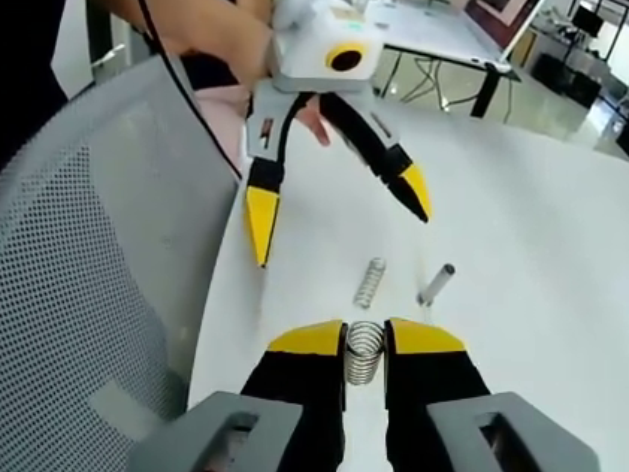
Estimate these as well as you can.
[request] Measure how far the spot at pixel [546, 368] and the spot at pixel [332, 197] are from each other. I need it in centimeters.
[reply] Close to 30.9 centimeters.
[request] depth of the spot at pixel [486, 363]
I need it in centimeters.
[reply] 24.8 centimeters from the camera.
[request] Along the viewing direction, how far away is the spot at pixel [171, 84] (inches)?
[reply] Depth: 9.8 inches.
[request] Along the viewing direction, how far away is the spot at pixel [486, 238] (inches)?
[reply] About 13.8 inches.
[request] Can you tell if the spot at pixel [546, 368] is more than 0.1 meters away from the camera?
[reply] Yes.
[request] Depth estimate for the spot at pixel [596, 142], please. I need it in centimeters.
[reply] Its depth is about 254.3 centimeters.
